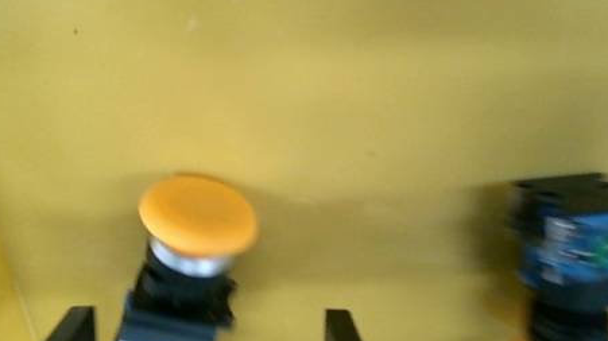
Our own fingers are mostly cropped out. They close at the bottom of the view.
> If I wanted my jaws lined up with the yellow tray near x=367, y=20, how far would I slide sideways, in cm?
About 4.9 cm right.
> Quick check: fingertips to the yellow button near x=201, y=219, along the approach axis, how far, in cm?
1.4 cm forward.
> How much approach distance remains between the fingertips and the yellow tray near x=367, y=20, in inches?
I'd say 0.6 in.
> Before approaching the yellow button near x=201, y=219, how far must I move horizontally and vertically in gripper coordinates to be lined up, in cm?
Move the gripper 0.5 cm left and 3.2 cm up.
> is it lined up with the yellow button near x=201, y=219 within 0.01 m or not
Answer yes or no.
No.
